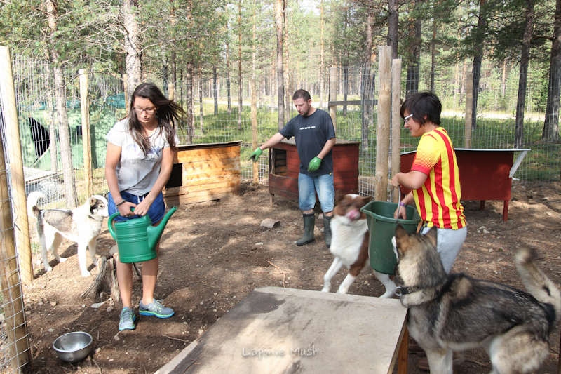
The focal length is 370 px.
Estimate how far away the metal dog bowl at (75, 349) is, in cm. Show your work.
Endpoints: (52, 347), (91, 347)
True size ≈ 29.7 cm
Apparent size = 91 − 52 = 39 px
Distance = focal length × true size ÷ apparent size = 370 × 29.7 ÷ 39 = 281.8 cm
